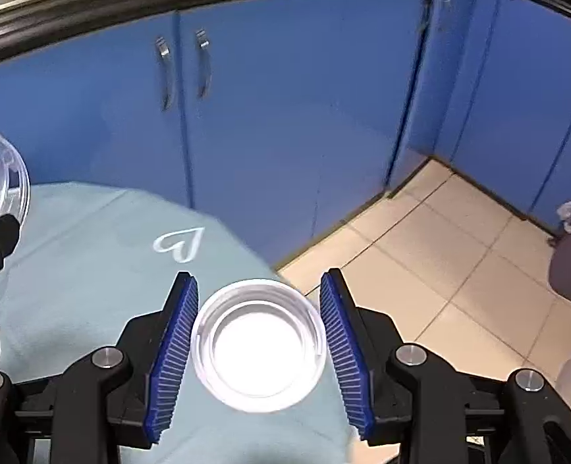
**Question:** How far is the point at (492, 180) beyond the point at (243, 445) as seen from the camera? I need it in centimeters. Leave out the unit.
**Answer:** 109.5

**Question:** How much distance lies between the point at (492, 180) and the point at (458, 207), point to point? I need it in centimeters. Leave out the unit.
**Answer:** 17.9

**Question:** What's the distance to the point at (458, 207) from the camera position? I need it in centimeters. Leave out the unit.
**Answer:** 134.3

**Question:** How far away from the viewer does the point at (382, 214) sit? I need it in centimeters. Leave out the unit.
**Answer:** 129.1

